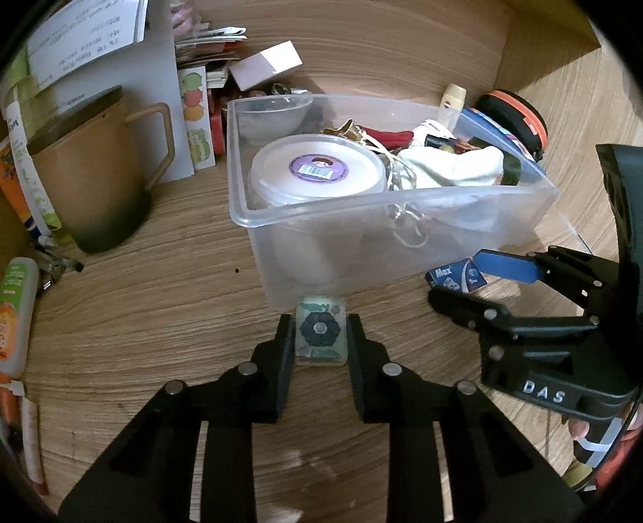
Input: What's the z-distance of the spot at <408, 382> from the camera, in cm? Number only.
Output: 7.0
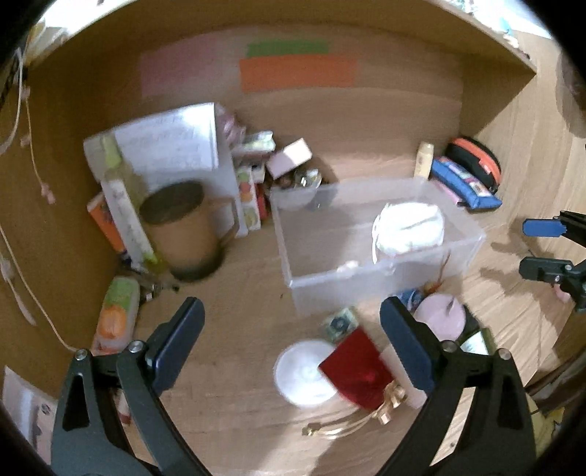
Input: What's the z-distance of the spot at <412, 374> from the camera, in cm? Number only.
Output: 6.7
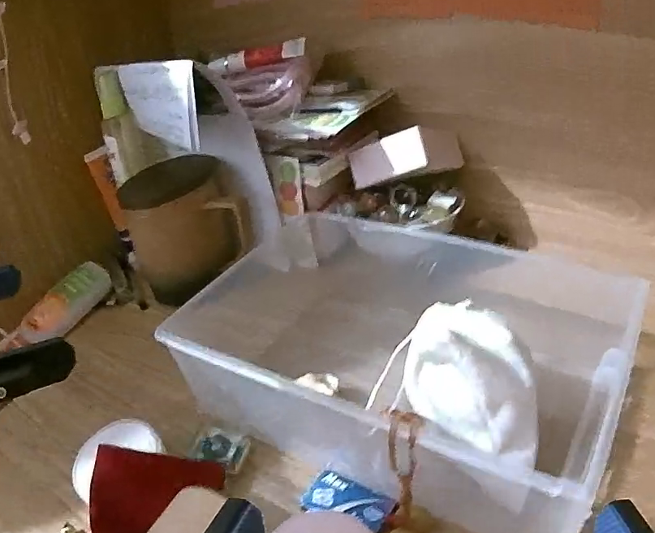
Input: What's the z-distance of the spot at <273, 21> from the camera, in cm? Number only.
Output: 47.4
